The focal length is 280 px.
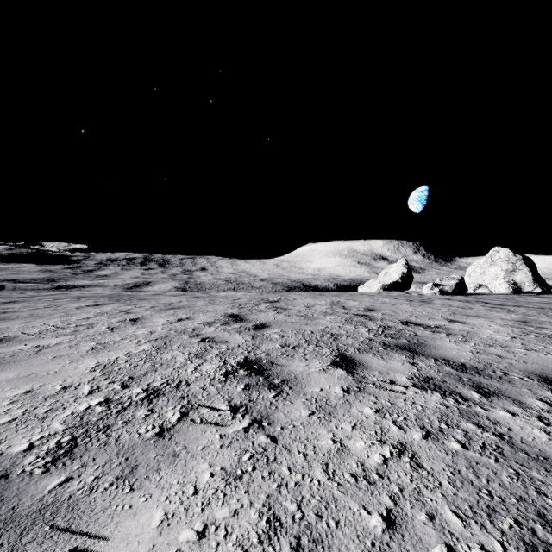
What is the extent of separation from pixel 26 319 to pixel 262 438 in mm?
6957

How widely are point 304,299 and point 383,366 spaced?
8.76 meters

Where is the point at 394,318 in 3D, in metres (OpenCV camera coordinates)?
(2.69, 0.97, 6.27)

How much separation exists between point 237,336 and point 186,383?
1.76 metres

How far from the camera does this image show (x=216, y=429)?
1792 mm

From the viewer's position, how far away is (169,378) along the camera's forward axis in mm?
2641

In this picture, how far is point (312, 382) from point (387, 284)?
3606 centimetres

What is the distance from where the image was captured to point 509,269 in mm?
29422

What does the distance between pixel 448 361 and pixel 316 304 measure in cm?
639

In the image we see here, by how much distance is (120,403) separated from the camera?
85.1 inches

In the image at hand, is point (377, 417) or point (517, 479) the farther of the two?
point (377, 417)

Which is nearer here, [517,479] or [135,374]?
[517,479]

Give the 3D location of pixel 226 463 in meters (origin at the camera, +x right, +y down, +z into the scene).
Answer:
(-0.27, 1.01, 1.49)

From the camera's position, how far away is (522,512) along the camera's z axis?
3.83 ft

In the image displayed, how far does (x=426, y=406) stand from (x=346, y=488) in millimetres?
1110

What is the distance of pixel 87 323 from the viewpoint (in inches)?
222

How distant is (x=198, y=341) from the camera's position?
397 cm

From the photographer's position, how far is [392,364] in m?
3.05

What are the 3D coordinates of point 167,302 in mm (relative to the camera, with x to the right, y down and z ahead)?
(-4090, 994, 10430)

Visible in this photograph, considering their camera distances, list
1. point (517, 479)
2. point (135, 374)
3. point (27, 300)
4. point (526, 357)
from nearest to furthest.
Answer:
point (517, 479) < point (135, 374) < point (526, 357) < point (27, 300)

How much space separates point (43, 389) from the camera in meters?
2.39

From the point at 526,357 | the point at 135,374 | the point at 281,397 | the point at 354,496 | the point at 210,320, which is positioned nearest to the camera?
the point at 354,496

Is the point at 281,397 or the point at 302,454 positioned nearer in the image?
the point at 302,454
